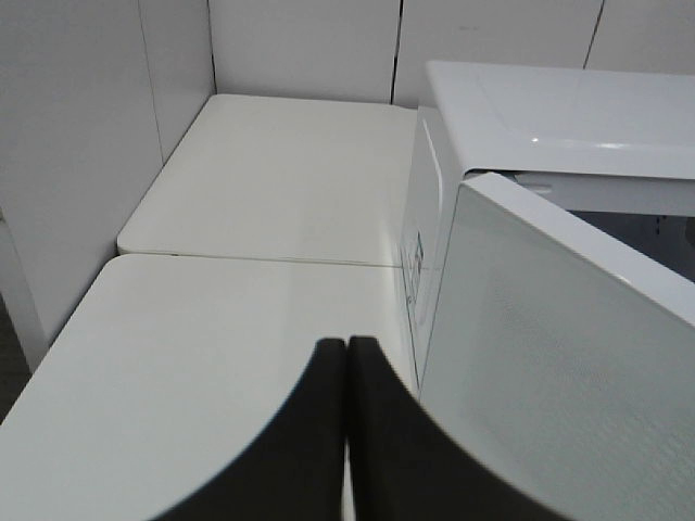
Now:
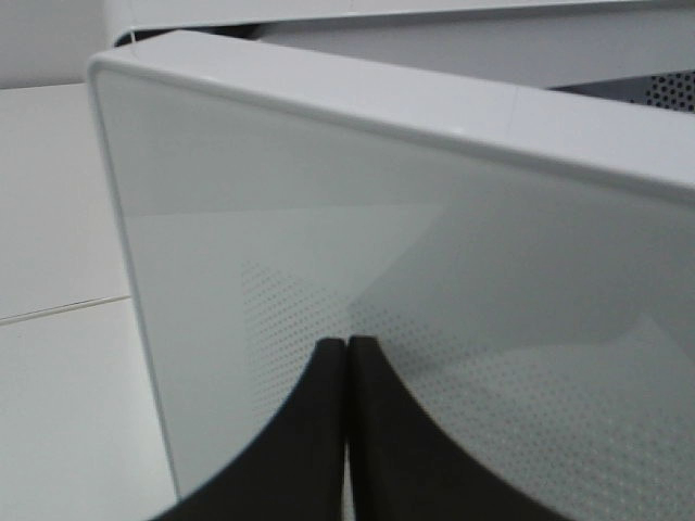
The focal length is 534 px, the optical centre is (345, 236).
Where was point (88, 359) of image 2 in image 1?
[363, 288]
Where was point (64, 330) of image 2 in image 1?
[350, 267]
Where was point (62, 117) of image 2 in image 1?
[350, 122]
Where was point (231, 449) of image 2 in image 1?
[467, 337]
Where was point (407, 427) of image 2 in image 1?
on the gripper
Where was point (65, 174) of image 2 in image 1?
[352, 166]
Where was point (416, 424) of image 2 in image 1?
on the gripper
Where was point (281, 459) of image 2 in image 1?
on the gripper
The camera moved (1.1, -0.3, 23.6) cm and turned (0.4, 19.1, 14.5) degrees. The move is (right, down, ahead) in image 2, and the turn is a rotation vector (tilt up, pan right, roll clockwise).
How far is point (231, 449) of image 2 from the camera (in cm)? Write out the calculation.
In image 1: (467, 337)
Lens distortion: small
Corrected for the turn = (467, 337) rotated by (-0.4, -19.1, -14.5) degrees = (310, 327)
Parallax in y = 327 − 449 = -122 px
Pixels from centre = 327 − 236 = 91 px
Depth = (focal length × move down − pixels from centre × move ahead) ÷ parallax = (534 × (-0.3) − 91 × 23.6) ÷ (-122) = (-160.2 − 2147.6) ÷ (-122) = -2307.8 ÷ (-122) = 18.9 cm
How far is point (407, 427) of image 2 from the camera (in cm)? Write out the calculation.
In image 1: it moves with the camera, so can't triangulate
Depth ≈ 8.1 cm
